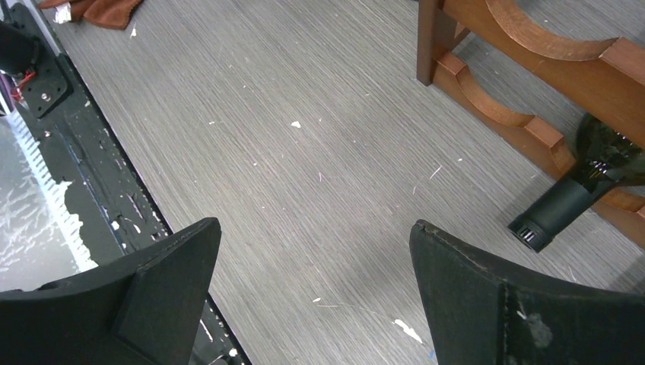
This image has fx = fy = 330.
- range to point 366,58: 13.7 in
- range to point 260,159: 14.4 in
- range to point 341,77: 13.9 in
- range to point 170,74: 16.3 in
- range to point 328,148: 13.6 in
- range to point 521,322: 2.7 in
